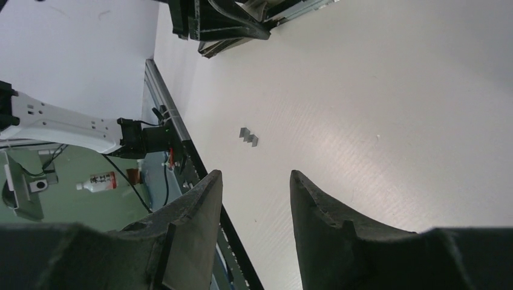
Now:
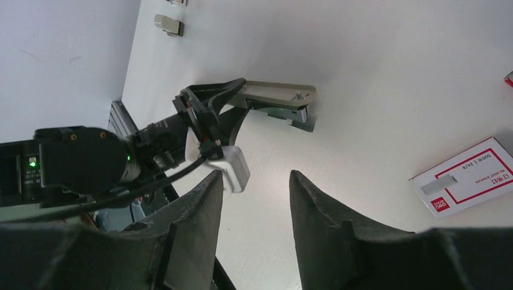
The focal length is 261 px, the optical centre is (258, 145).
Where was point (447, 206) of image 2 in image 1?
out of view
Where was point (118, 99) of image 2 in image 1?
[151, 57]
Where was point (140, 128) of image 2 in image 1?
[170, 91]
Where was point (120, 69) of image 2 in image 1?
[150, 24]
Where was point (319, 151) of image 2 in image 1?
[373, 157]
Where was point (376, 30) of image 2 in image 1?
out of view
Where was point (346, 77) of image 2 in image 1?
[431, 53]
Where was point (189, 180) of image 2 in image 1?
[216, 157]
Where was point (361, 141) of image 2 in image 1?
[442, 157]
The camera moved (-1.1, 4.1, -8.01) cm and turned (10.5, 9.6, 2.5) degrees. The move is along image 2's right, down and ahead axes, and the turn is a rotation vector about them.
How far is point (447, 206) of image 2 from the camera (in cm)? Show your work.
In image 1: out of view, so can't triangulate
Depth ~ 21.1 cm
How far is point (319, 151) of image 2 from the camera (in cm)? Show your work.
In image 1: (373, 157)
Lens distortion: small
With the camera's turn undone = (373, 157) rotated by (-10.5, -9.6, -2.5) degrees = (327, 200)
Disparity in y = 200 - 151 = 49 px
Pixels from centre = 200 - 145 = 55 px
Depth = (focal length * move down - pixels from centre * move ahead) / disparity = (261 * 4.1 - 55 * (-8.01)) / 49 = (1070.1 - (-440.55)) / 49 = 1510.65 / 49 = 30.8 cm
